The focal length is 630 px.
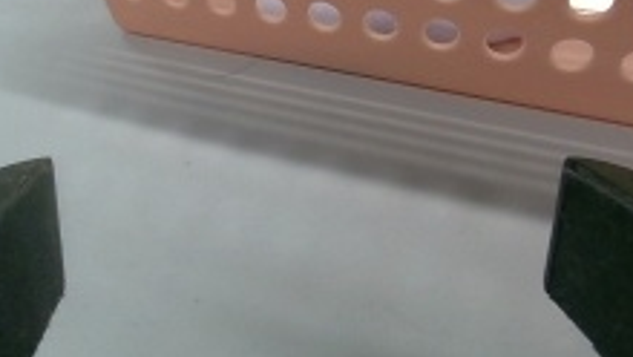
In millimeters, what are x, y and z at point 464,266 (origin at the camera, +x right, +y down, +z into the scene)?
(33, 19, 144)

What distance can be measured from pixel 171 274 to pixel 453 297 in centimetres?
6.4

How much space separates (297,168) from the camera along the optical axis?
0.16m

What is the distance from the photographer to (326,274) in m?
0.14

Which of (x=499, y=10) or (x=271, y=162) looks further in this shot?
(x=271, y=162)

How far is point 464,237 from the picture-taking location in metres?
0.15

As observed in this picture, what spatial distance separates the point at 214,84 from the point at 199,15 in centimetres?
2.0

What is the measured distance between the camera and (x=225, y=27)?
0.18 metres

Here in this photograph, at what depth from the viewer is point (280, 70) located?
183 millimetres

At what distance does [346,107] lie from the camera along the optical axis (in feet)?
0.57

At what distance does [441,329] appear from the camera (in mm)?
136

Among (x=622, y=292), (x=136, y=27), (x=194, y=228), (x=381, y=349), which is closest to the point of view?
(x=622, y=292)

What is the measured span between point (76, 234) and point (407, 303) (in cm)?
8.4

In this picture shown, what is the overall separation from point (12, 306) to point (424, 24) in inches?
4.48

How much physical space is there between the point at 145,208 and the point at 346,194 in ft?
0.17

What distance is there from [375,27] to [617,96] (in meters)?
0.06

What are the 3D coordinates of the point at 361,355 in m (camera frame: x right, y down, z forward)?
(0.009, 0.037, 0.134)

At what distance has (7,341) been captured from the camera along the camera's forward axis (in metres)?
0.07

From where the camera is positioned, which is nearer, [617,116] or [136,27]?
[617,116]

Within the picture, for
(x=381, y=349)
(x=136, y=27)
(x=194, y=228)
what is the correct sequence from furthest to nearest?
1. (x=136, y=27)
2. (x=194, y=228)
3. (x=381, y=349)

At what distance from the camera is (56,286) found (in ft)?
0.30

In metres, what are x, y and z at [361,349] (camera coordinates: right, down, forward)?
(0.009, 0.036, 0.134)
